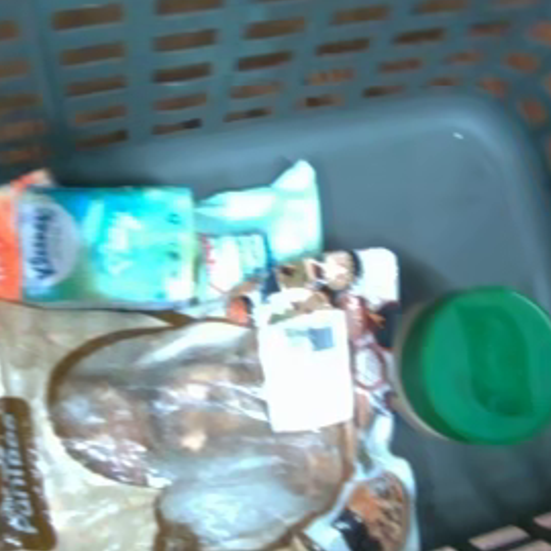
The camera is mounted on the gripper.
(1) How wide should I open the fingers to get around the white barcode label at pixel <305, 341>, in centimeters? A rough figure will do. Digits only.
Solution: 4
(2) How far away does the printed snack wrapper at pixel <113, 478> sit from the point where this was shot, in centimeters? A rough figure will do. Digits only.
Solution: 29
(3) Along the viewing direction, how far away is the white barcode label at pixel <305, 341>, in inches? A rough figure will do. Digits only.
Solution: 12
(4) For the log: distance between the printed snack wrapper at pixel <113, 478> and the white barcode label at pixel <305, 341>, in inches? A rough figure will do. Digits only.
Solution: 4
